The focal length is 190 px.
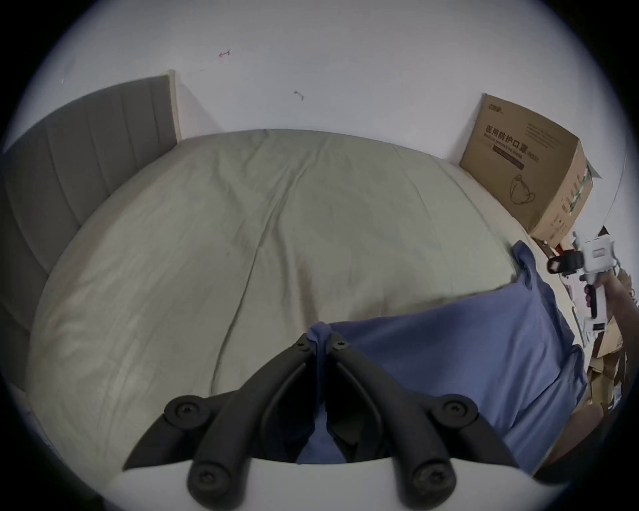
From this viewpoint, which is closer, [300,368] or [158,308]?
[300,368]

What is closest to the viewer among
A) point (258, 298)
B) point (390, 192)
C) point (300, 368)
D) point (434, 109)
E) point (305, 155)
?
point (300, 368)

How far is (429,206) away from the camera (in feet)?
1.18

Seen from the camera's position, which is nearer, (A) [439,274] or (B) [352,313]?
(B) [352,313]

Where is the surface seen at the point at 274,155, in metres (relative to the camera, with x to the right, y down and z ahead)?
(-0.119, -0.265, 0.445)

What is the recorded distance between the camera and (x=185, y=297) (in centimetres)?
16.6

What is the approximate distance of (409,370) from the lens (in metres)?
0.13

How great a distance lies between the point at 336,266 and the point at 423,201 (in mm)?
290

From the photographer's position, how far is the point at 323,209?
293 mm

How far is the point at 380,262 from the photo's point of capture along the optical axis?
22.9 cm

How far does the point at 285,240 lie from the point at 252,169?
0.25 metres

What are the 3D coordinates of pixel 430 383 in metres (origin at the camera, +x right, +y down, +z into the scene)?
(0.097, 0.112, 0.123)

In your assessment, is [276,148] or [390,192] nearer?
[390,192]

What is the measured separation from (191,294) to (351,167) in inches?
16.98

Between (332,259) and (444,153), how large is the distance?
1.05 metres

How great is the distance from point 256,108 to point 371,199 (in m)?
0.72

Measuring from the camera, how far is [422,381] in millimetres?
125

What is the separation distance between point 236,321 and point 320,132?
2.649 ft

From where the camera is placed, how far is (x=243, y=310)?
16.9cm

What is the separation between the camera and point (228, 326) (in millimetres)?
155

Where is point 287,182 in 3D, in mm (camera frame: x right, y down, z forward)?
(-63, -143, 344)

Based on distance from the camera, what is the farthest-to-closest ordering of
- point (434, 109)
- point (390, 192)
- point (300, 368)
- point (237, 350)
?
point (434, 109) → point (390, 192) → point (237, 350) → point (300, 368)

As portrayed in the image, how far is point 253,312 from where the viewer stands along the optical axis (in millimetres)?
168
